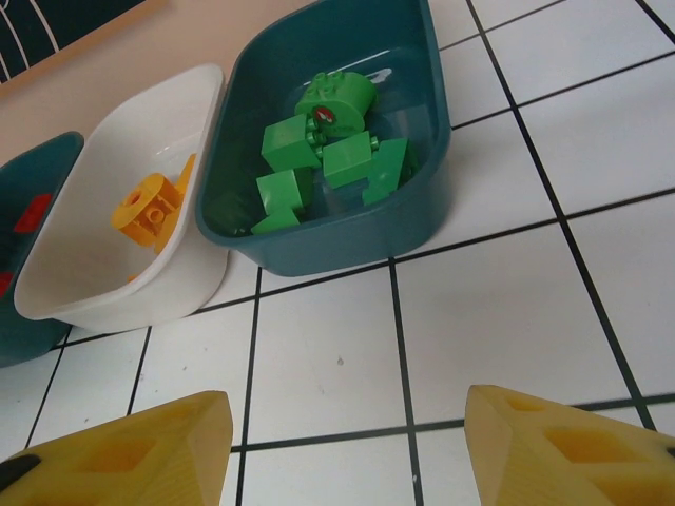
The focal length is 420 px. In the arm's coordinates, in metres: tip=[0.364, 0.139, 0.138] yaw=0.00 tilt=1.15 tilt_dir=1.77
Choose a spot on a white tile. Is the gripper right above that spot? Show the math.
White tile: at (327, 373)
Going straight down, the gripper lands at: (461, 489)
Error right in the picture ≈ -0.065 m
Error up in the picture ≈ 0.063 m
Picture right, in the arm's axes = (cos(yaw), sin(yaw)) = (cos(0.00), sin(0.00)) = (1.000, 0.000)
Picture up, in the arm's axes = (-sin(yaw), cos(yaw)) = (0.000, 1.000)
Move = error right × picture right + error up × picture up = -0.065 × (1.000, 0.000) + 0.063 × (0.000, 1.000) = (-0.065, 0.063) m
Goal = tip + move = (0.364, 0.139) + (-0.065, 0.063) = (0.299, 0.202) m
Length of the move = √((-0.065)² + 0.063²) = 0.091 m
Lined up (within 0.02 m)? 0.091 ≥ 0.02, so no
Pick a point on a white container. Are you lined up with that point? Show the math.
White container: at (80, 263)
Going straight down, the gripper lands at: (461, 489)
Error right in the picture ≈ -0.285 m
Error up in the picture ≈ 0.186 m
Picture right, in the arm's axes = (cos(yaw), sin(yaw)) = (cos(0.00), sin(0.00)) = (1.000, 0.000)
Picture up, in the arm's axes = (-sin(yaw), cos(yaw)) = (0.000, 1.000)
Move = error right × picture right + error up × picture up = -0.285 × (1.000, 0.000) + 0.186 × (0.000, 1.000) = (-0.285, 0.186) m
Goal = tip + move = (0.364, 0.139) + (-0.285, 0.186) = (0.079, 0.325) m
Length of the move = √((-0.285)² + 0.186²) = 0.340 m
Lined up (within 0.02 m)? 0.340 ≥ 0.02, so no
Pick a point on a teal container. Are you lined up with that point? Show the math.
Teal container: at (381, 39)
Going straight down, the gripper lands at: (461, 489)
Error right in the picture ≈ 0.002 m
Error up in the picture ≈ 0.338 m
Picture right, in the arm's axes = (cos(yaw), sin(yaw)) = (cos(0.00), sin(0.00)) = (1.000, 0.000)
Picture up, in the arm's axes = (-sin(yaw), cos(yaw)) = (0.000, 1.000)
Move = error right × picture right + error up × picture up = 0.002 × (1.000, 0.000) + 0.338 × (0.000, 1.000) = (0.002, 0.338) m
Goal = tip + move = (0.364, 0.139) + (0.002, 0.338) = (0.366, 0.477) m
Length of the move = √(0.002² + 0.338²) = 0.338 m
Lined up (within 0.02 m)? 0.338 ≥ 0.02, so no
